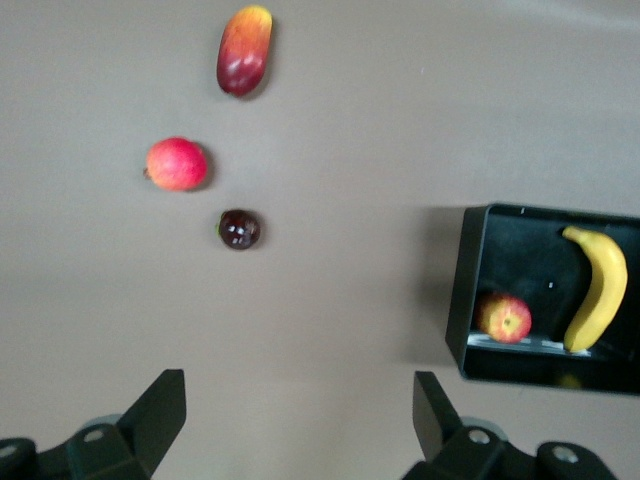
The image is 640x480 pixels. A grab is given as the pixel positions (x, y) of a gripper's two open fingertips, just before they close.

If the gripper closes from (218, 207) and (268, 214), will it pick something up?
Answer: No

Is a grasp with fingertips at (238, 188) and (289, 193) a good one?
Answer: No

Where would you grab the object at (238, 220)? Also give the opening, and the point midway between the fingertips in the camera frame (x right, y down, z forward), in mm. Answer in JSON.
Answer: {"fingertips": [[228, 203], [253, 253]], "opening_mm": 81, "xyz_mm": [-122, -23, 574]}

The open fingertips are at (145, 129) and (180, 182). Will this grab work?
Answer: No

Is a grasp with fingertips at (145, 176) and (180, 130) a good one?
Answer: Yes

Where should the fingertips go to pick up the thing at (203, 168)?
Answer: [[176, 196], [182, 132]]

